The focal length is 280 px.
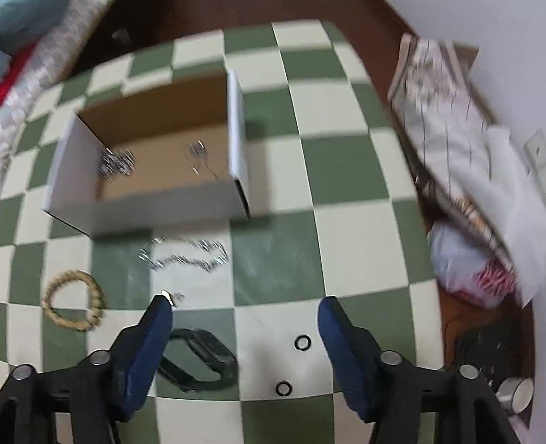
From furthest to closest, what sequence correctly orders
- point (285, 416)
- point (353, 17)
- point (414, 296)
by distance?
point (353, 17) > point (414, 296) > point (285, 416)

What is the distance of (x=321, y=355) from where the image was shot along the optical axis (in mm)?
212

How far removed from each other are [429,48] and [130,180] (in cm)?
70.6

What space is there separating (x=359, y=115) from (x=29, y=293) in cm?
43.8

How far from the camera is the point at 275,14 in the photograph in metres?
1.103

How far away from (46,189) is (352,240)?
0.377m

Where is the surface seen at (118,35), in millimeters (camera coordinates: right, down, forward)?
(-796, -1017, 1117)

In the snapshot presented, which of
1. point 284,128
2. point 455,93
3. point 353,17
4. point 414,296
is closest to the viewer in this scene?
point 414,296

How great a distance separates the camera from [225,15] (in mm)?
1130

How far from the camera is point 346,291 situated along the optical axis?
0.752 ft

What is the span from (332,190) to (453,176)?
1.430ft

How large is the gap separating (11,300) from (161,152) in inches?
10.89

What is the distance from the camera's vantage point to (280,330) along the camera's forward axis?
0.725 feet

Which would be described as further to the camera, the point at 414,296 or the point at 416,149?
the point at 416,149

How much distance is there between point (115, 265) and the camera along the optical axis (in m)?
0.247

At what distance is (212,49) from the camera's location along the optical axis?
353mm

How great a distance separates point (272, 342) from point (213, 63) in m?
0.347

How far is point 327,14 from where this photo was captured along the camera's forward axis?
1093mm

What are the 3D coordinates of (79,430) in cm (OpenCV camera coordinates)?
(-4.4, 5.0, 4.1)

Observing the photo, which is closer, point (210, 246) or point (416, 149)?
point (210, 246)

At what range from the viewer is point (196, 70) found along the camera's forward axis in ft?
1.106

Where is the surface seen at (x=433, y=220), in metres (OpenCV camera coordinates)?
(0.439, -0.006, 0.691)

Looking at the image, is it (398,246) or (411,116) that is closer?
(398,246)
